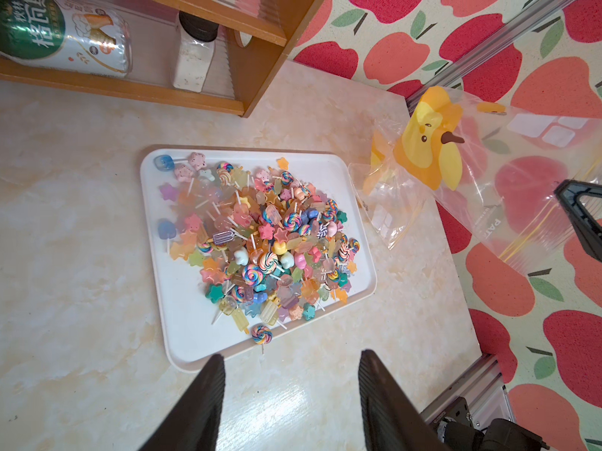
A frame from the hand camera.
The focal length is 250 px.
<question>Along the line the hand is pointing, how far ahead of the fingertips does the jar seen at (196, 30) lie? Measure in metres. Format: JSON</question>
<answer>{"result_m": 0.283}</answer>
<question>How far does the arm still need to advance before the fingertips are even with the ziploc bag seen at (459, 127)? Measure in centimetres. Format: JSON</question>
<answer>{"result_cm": 23.8}</answer>
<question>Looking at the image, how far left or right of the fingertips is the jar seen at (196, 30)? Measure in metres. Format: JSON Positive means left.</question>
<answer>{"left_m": 0.104}</answer>
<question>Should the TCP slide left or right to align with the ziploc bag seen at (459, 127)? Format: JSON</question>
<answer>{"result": "right"}</answer>
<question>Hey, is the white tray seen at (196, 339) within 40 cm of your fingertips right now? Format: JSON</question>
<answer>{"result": true}</answer>
